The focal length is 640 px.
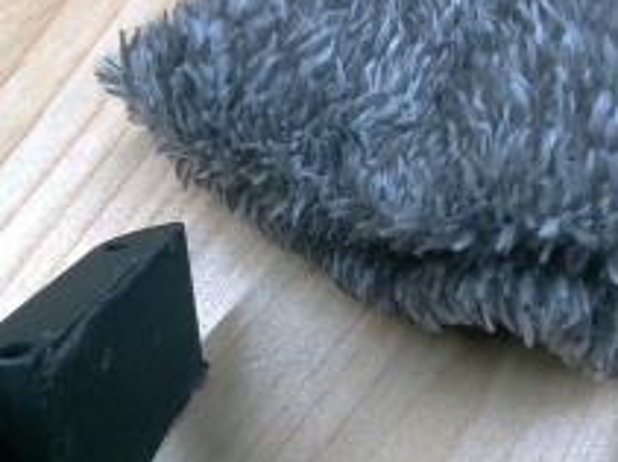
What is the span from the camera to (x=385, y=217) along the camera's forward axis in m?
0.078

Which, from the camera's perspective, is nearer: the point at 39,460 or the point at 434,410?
the point at 39,460

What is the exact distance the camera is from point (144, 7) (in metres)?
0.144

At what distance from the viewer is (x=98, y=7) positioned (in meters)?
0.145

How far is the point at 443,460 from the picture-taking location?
95 mm

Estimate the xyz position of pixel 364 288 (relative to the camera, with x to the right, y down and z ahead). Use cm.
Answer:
(0.8, 0.8, 9.1)

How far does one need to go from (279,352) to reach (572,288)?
0.166 ft

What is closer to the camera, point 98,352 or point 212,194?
point 98,352

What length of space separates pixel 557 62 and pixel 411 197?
26 millimetres

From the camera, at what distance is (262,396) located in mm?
103

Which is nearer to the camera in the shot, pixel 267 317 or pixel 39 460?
pixel 39 460

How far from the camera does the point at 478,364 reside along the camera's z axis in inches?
3.99

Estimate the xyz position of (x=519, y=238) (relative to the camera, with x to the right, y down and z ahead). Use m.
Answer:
(0.025, 0.001, 0.072)

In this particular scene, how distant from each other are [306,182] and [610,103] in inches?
1.55

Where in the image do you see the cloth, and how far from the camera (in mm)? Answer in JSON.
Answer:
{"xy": [549, 147], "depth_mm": 73}

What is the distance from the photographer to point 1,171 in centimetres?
12.8

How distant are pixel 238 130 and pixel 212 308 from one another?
0.037 m

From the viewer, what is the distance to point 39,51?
0.462 feet
